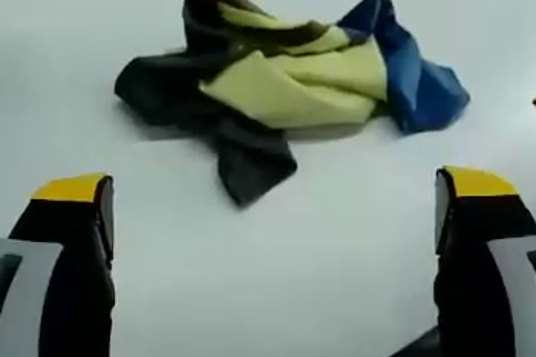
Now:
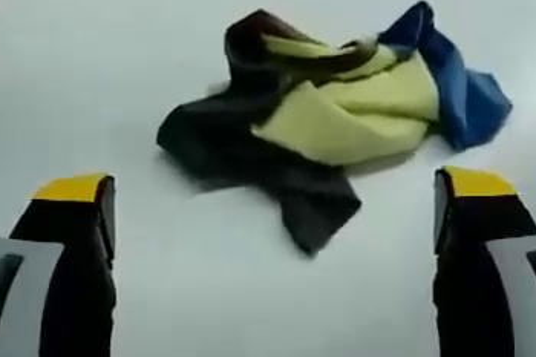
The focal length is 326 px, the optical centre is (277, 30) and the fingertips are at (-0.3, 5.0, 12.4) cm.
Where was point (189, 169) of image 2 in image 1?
[141, 118]
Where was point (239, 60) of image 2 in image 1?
[194, 22]
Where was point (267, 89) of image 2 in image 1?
[217, 50]
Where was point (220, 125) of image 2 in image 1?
[172, 80]
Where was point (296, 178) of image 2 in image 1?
[228, 127]
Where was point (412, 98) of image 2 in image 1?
[360, 76]
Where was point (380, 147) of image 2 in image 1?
[324, 117]
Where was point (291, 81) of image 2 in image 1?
[243, 50]
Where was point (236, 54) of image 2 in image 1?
[192, 17]
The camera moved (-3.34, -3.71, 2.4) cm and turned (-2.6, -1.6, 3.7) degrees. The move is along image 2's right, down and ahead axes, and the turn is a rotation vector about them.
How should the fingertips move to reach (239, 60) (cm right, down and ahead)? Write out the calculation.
Same point in image 1: (194, 22)
Lens distortion: small
Without the rotation = (194, 22) rotated by (2.6, 1.6, -3.7) degrees = (203, 12)
Parallax in y = 12 − 60 = -48 px
Pixels from centre = 12 − 30 = -18 px
Depth = (focal length × move down − pixels from centre × move ahead) / parallax = (326 × (-3.71) − (-18) × 2.4) / (-48) = (-1209.46 − (-43.2)) / (-48) = -1166.26 / (-48) = 24.3 cm
Right of the camera = (x − centre x) × depth / focal length = (239 − 277) × 24.3 / 326 = -2.8 cm
Down from the camera = (y − centre y) × depth / focal length = (60 − 30) × 24.3 / 326 = 2.2 cm
Offset = (right, down, depth) − fingertips = (-2.8, 2.2, 24.3) − (-0.3, 5.0, 12.4) = (-2.5, -2.8, 11.9) cm
Would closing now pinch that exact spot? no
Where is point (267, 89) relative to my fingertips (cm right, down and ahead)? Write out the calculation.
Same point in image 1: (217, 50)
Lens distortion: small
Without the rotation = (217, 50) rotated by (2.6, 1.6, -3.7) degrees = (227, 39)
Parallax in y = 39 − 89 = -50 px
Pixels from centre = 39 − 30 = 9 px
Depth = (focal length × move down − pixels from centre × move ahead) / parallax = (326 × (-3.71) − 9 × 2.4) / (-50) = (-1209.46 − 21.6) / (-50) = -1231.06 / (-50) = 24.6 cm
Right of the camera = (x − centre x) × depth / focal length = (267 − 277) × 24.6 / 326 = -0.8 cm
Down from the camera = (y − centre y) × depth / focal length = (89 − 30) × 24.6 / 326 = 4.5 cm
Offset = (right, down, depth) − fingertips = (-0.8, 4.5, 24.6) − (-0.3, 5.0, 12.4) = (-0.5, -0.5, 12.2) cm
Would closing now pinch that exact spot? no
